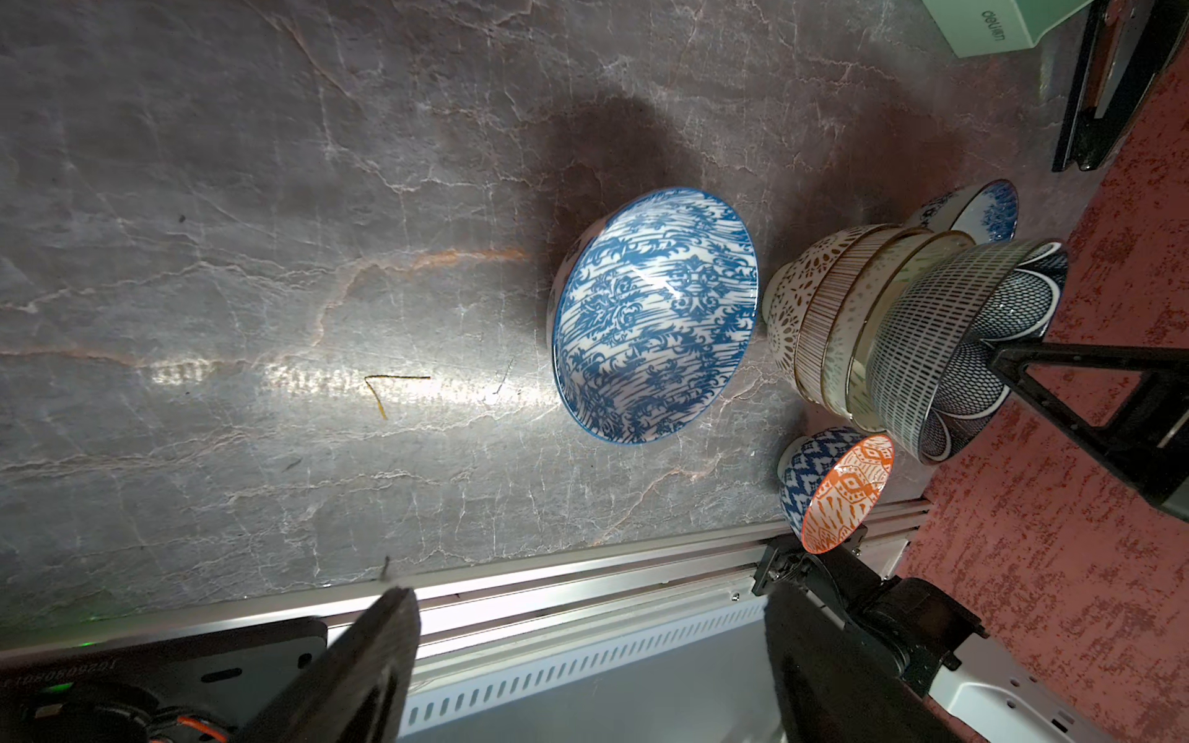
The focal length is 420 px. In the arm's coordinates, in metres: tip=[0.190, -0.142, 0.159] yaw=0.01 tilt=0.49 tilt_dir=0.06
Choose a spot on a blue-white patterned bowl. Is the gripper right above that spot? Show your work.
Blue-white patterned bowl: pixel (650, 321)
Where the gripper would land: (453, 356)
Offset right in the image ≈ 0.113 m
Offset up in the image ≈ 0.003 m
Image right, in the arm's axes = (cos(yaw), sin(yaw)) = (cos(0.01), sin(0.01)) = (1.000, 0.010)
Image up, in the arm's axes = (-sin(yaw), cos(yaw)) = (-0.010, 1.000)
Move = offset right × image right + offset up × image up = 0.113 × (1.000, 0.010) + 0.003 × (-0.010, 1.000) = (0.113, 0.004) m
Target = tip + move = (0.190, -0.142) + (0.113, 0.004) = (0.303, -0.138) m
Distance to move = √(0.113² + 0.004²) = 0.113 m
Lined up (within 0.02 m)? 0.113 ≥ 0.02, so no
